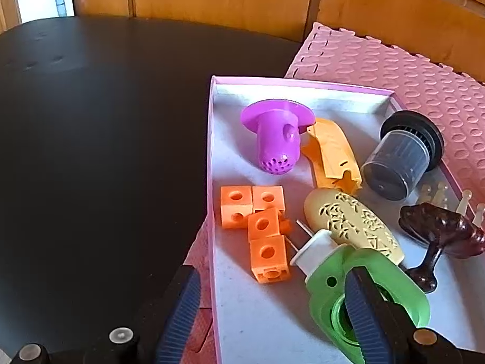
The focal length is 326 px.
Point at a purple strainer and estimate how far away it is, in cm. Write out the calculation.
Pixel: (277, 137)
Endpoints: (270, 99), (296, 163)
Size in the image = √((296 − 270)² + (163 − 99)²) = 69 px
Physical size ≈ 5.0 cm
Depth = focal length × physical size ÷ size in the image = 326 × 5.0 ÷ 69 = 23.6 cm
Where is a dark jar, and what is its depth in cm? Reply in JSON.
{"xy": [402, 155], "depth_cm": 22.0}
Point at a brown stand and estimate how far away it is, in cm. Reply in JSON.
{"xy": [440, 235], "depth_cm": 17.5}
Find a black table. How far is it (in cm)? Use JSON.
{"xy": [37, 135], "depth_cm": 30.1}
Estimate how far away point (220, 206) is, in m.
0.217
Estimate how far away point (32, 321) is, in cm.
17.1
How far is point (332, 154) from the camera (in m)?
0.233
